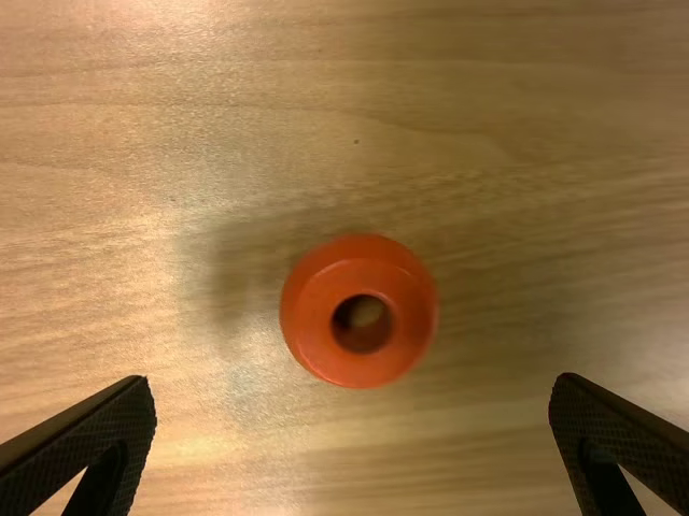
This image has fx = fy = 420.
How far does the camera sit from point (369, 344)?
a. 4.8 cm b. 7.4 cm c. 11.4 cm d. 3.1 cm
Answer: c. 11.4 cm
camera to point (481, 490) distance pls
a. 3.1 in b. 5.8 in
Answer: b. 5.8 in
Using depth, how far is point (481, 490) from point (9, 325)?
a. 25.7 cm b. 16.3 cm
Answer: b. 16.3 cm
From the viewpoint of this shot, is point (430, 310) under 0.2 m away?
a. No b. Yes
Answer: b. Yes
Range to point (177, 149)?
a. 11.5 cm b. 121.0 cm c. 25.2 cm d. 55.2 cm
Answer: a. 11.5 cm
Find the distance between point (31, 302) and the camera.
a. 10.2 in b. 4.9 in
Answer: b. 4.9 in
